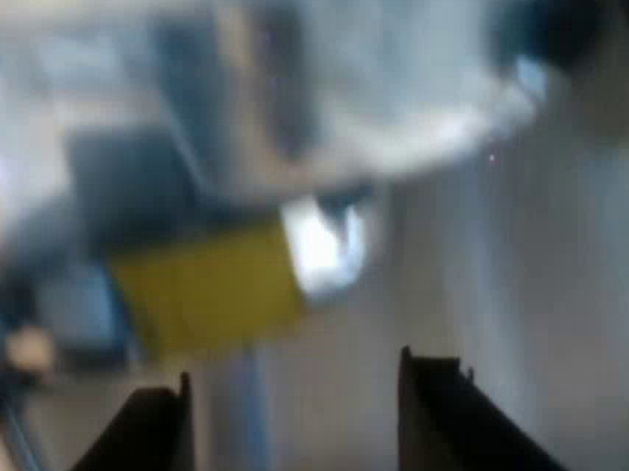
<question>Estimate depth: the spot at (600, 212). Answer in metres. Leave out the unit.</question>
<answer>0.452</answer>
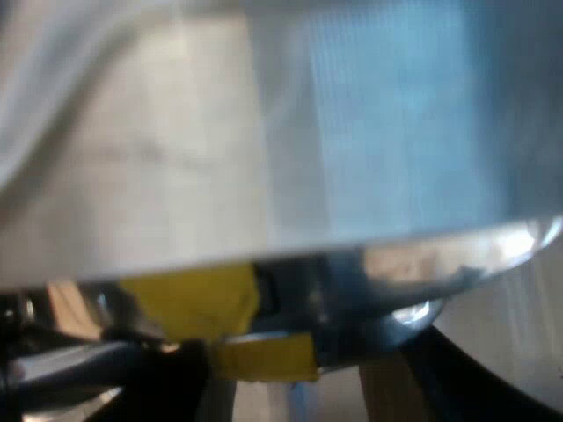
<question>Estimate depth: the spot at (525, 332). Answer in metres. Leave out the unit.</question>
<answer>0.400</answer>
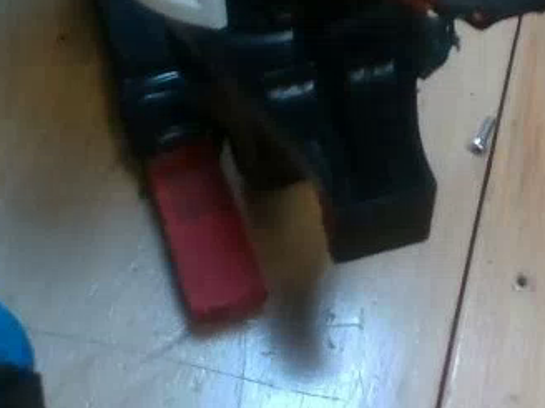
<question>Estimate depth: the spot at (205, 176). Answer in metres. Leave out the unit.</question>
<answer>0.275</answer>
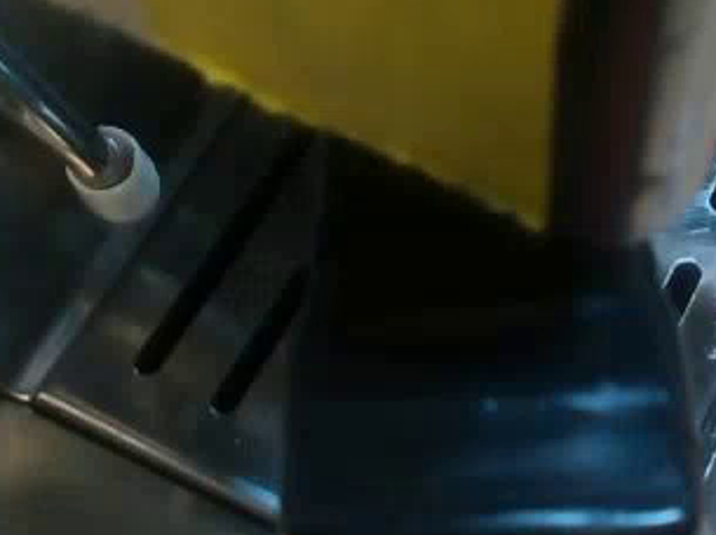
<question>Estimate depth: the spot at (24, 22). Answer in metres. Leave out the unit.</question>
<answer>0.220</answer>
